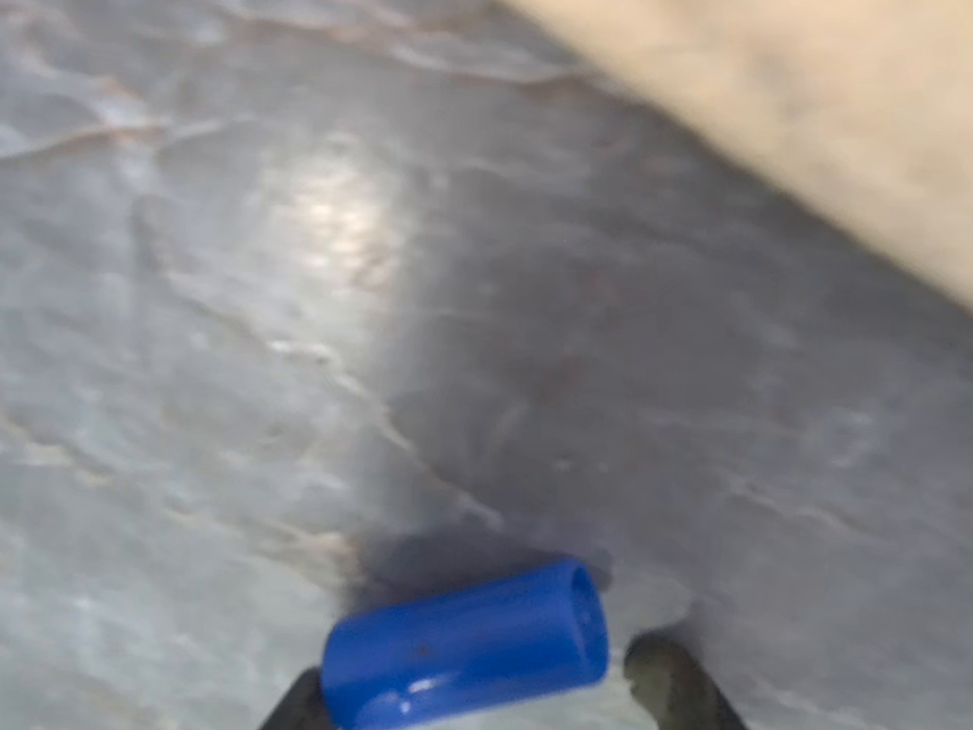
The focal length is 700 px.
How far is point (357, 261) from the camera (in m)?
0.074
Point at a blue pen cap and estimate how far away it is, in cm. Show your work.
Location: (465, 645)
Endpoints: (322, 684), (604, 614)
Apparent size = sqrt((604 - 322)^2 + (684 - 614)^2) = 291 px
True size: about 3.6 cm
Distance = focal length * true size / apparent size = 700 * 3.6 / 291 = 8.7 cm
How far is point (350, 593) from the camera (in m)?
0.095
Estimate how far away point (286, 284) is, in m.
0.076
